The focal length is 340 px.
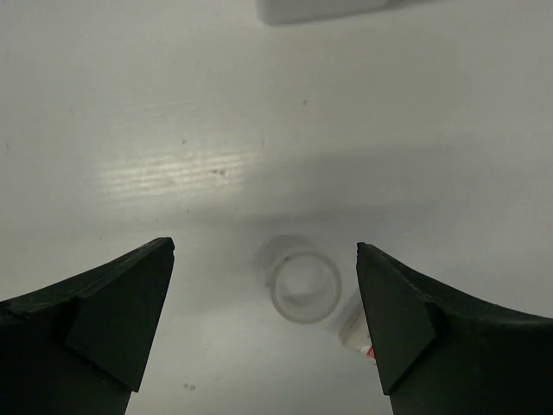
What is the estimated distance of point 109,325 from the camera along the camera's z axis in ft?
0.309

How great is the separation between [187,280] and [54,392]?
171 millimetres

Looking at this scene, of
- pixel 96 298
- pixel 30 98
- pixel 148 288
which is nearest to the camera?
pixel 96 298

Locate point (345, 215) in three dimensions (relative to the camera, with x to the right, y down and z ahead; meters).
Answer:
(0.049, 0.004, 0.244)

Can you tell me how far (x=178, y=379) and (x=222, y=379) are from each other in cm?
3.3

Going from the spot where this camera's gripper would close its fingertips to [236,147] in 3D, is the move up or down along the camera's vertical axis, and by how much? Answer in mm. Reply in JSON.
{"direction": "up", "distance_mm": 60}

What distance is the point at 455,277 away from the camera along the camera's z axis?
252mm

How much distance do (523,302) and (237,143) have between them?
246 mm

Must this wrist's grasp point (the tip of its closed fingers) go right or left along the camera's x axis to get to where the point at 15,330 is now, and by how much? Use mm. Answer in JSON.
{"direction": "left", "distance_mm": 41}

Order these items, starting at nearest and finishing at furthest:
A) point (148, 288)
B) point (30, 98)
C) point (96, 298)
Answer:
point (96, 298), point (148, 288), point (30, 98)

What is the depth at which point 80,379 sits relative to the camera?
0.266ft

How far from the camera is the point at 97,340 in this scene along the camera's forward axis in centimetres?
8.8

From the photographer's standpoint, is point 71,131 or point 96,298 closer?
point 96,298

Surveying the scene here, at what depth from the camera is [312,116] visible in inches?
9.31

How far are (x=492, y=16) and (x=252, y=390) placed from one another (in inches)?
12.61

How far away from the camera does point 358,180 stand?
0.242 metres

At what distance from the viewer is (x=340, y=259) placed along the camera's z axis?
24.7 cm

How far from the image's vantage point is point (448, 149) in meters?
0.243

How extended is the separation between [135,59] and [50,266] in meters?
0.156

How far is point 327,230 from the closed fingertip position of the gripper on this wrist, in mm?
104

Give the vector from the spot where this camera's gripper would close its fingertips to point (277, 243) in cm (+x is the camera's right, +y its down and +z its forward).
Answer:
(0.7, 0.7, 9.4)

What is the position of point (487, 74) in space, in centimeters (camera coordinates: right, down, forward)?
(15.1, -9.7, 23.9)

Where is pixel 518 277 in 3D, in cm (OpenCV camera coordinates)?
(18.3, 5.0, 25.5)

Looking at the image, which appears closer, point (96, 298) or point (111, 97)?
point (96, 298)

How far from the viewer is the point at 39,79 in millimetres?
225

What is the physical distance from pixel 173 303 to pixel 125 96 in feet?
0.487
